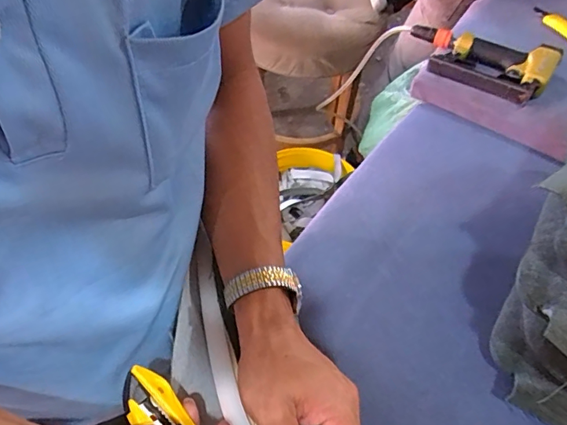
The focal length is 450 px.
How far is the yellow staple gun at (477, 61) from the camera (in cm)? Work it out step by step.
Endpoints: (410, 34), (562, 57)
True size: about 27.5 cm
Size in the image = sqrt((562 - 410)^2 + (57 - 34)^2) = 154 px
Depth = focal length * true size / size in the image = 450 * 27.5 / 154 = 80.4 cm
